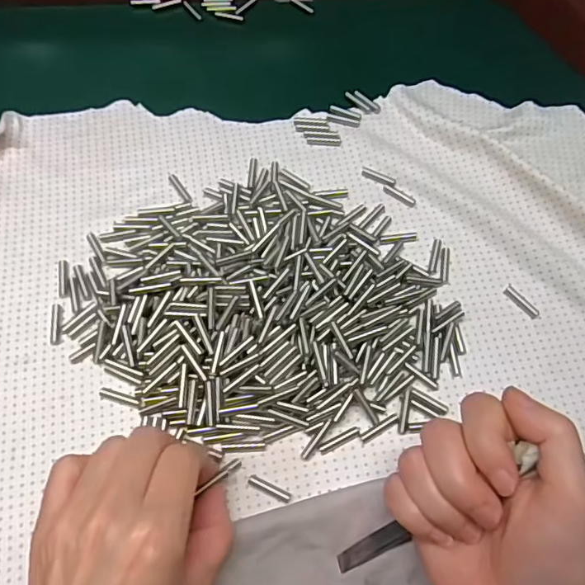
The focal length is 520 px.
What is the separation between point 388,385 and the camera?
0.284 m

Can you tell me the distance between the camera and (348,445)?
0.911 feet

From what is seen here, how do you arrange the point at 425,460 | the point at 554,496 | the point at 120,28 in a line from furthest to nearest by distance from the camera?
the point at 120,28, the point at 425,460, the point at 554,496

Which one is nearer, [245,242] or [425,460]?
[425,460]

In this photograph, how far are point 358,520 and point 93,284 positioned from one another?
0.647ft

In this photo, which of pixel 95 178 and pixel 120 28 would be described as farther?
pixel 120 28

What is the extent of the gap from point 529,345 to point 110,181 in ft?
0.915

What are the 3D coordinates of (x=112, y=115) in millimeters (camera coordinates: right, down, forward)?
(-125, -123, 364)

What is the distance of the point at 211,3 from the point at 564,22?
26.5 centimetres

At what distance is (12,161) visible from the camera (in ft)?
1.156

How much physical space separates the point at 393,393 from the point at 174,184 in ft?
0.626

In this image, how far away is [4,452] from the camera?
28.2cm

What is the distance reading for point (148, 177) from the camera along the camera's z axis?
0.345 meters

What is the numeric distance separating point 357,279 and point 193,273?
0.093m

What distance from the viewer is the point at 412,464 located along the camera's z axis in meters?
0.229

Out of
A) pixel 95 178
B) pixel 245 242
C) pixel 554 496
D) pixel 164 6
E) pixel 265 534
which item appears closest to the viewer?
pixel 554 496

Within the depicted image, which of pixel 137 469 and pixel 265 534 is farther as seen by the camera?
pixel 265 534

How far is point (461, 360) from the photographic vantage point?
29.2cm

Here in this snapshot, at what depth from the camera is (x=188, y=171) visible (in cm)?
34.6

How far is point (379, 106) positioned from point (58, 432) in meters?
0.287

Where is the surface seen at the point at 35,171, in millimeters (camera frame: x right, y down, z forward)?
(-169, -80, 350)

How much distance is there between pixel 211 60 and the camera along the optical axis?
0.563 m

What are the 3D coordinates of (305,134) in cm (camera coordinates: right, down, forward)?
(0.9, -10.8, 35.4)
